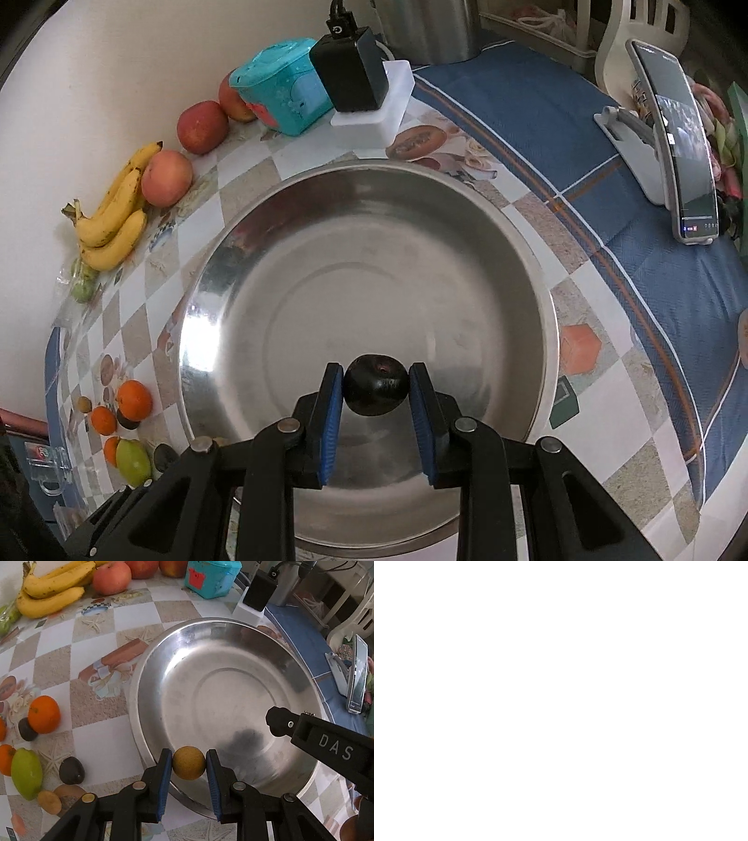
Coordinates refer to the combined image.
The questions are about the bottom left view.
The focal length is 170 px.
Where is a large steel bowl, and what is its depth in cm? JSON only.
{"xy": [239, 658], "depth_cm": 21.7}
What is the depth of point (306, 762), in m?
0.16
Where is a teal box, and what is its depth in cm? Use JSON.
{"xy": [212, 573], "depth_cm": 21.4}
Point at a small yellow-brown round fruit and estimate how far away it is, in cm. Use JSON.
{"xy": [189, 763], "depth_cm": 11.1}
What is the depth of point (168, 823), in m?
0.13
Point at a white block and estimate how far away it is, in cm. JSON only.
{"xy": [248, 614], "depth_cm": 23.7}
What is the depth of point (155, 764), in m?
0.12
